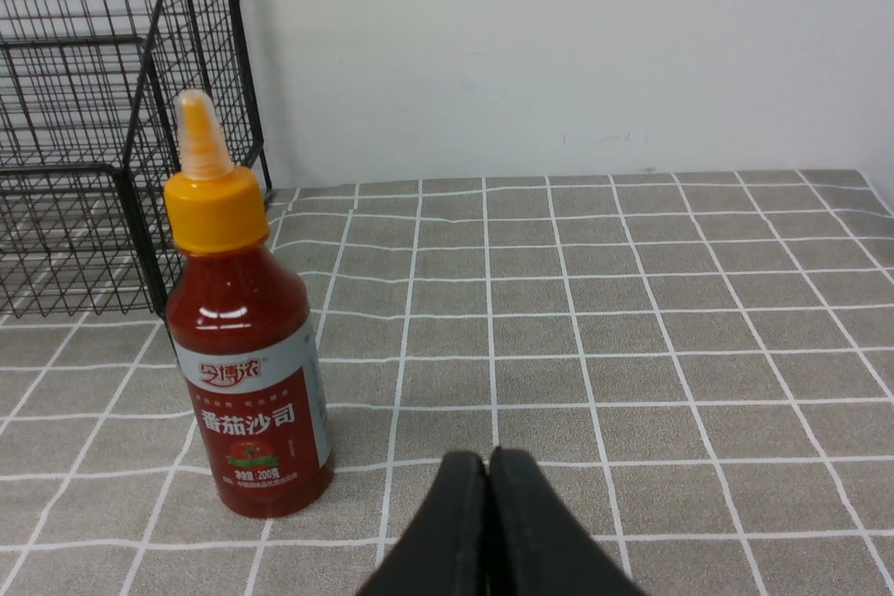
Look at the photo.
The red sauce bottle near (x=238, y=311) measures 5.1 cm across.
